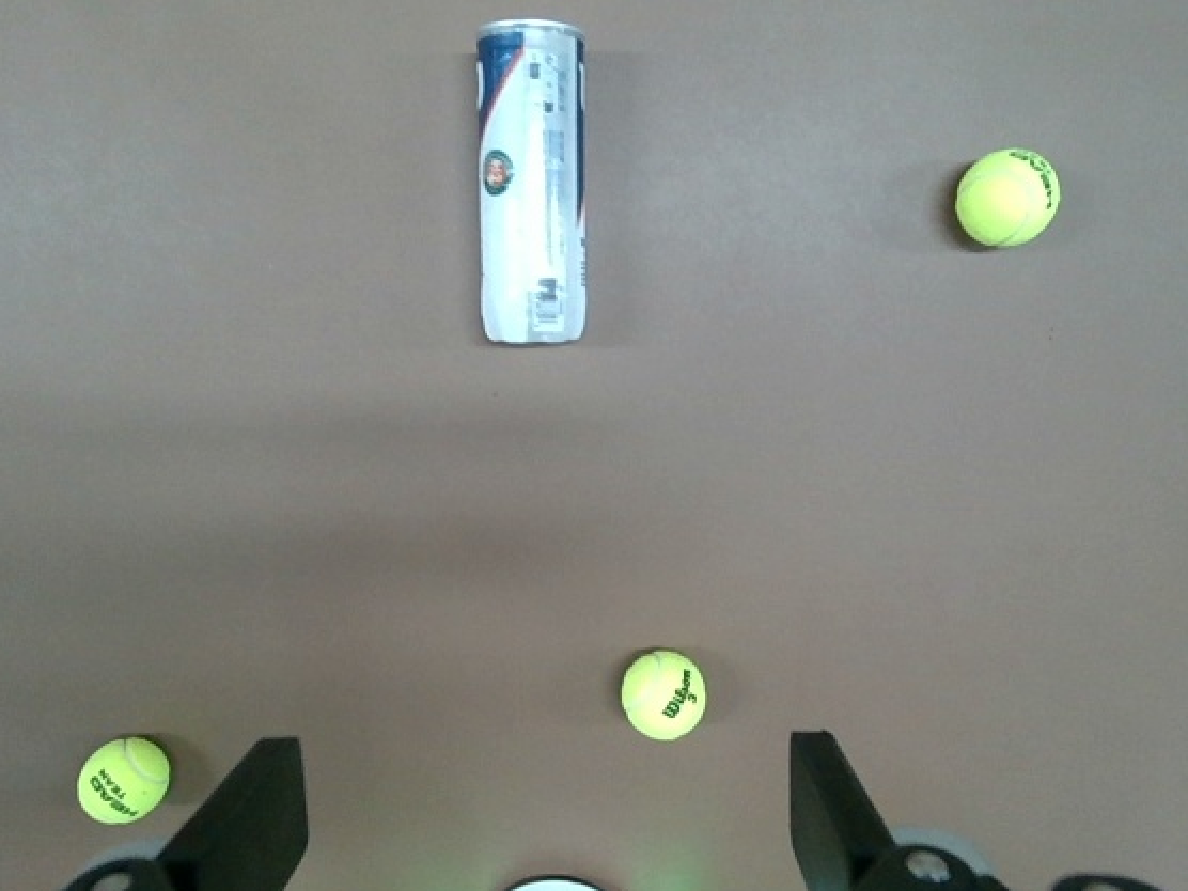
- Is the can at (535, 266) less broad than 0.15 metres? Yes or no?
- yes
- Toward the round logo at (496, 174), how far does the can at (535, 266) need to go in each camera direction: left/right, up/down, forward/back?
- left: 0.026 metres, up: 0.061 metres and back: 0.005 metres
